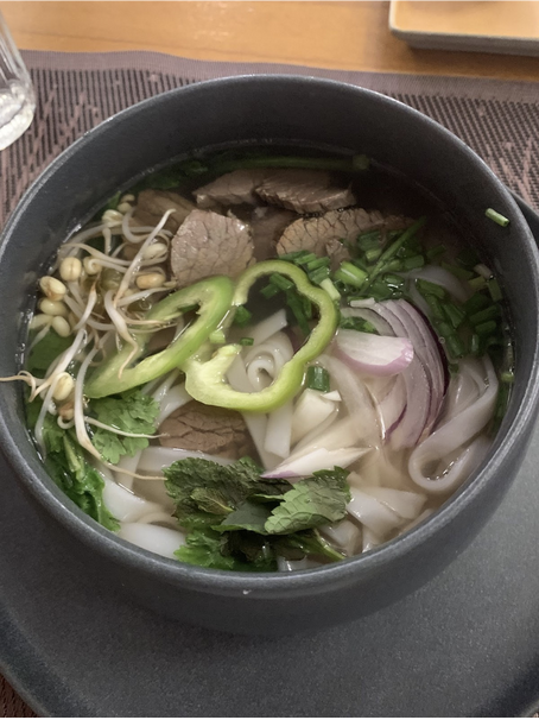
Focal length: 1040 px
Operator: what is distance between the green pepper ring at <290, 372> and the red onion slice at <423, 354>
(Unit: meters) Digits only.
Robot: 0.043
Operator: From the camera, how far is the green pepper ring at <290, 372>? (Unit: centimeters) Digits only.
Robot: 33.5
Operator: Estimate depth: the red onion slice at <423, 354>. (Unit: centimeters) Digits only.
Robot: 33.4
